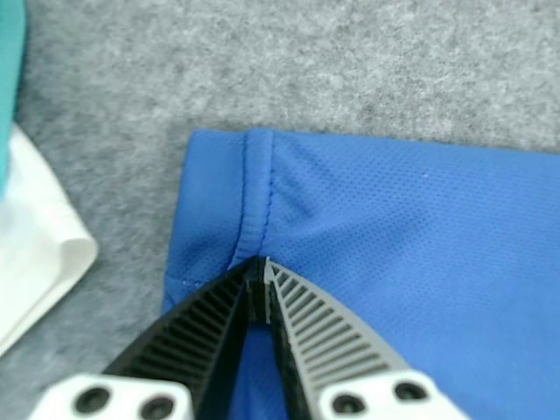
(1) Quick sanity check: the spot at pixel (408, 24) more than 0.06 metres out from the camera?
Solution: yes
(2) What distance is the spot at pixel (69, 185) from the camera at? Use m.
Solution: 0.131 metres
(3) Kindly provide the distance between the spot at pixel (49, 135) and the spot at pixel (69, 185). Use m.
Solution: 0.018 metres
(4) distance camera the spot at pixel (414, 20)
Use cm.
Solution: 13.7 centimetres
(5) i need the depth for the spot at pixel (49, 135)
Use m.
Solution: 0.132 metres
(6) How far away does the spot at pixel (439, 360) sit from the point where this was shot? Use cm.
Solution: 13.6 centimetres
